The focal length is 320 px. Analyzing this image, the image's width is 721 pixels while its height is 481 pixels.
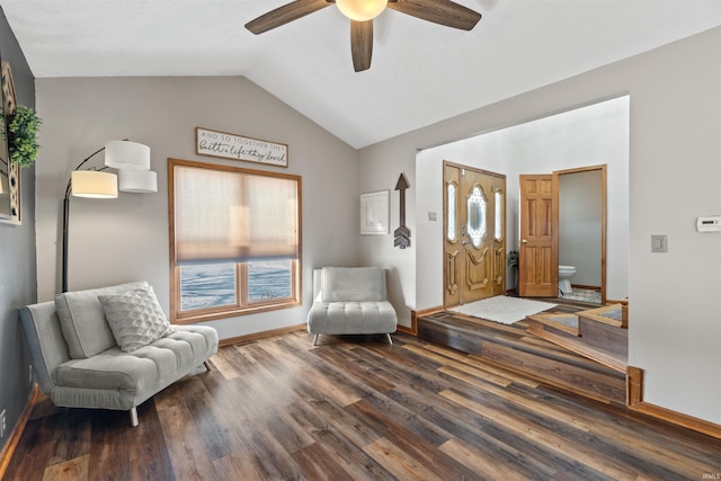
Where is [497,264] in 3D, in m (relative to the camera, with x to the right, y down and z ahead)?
(2.17, 0.37, 5.13)

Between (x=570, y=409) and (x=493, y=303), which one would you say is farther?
(x=493, y=303)

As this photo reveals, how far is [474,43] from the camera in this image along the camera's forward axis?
8.16 ft

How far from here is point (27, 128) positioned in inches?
77.5

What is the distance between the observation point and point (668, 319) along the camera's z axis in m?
2.12

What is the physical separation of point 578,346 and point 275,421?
8.55 ft

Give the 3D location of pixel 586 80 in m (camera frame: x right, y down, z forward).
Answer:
(1.72, -1.22, 2.47)

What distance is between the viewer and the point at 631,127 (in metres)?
2.28

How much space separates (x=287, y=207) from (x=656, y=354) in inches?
145

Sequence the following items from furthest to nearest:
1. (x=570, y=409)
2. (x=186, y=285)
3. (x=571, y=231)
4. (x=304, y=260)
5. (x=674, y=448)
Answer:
(x=571, y=231) → (x=304, y=260) → (x=186, y=285) → (x=570, y=409) → (x=674, y=448)

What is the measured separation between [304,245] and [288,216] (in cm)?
42

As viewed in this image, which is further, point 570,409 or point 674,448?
point 570,409

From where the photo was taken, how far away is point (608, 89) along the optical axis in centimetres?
237

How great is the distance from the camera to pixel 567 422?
2.12 metres

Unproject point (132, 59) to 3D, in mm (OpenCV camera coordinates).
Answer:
(-1950, -1551, 2771)

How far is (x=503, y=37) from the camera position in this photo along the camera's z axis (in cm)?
239

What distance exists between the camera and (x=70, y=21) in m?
2.16

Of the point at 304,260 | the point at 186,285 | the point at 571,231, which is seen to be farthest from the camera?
the point at 571,231

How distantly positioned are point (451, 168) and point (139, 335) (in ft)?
12.6

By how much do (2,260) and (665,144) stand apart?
418cm

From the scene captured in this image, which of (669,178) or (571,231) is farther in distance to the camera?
(571,231)

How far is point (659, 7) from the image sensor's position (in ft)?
6.28

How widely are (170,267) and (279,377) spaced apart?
5.34ft
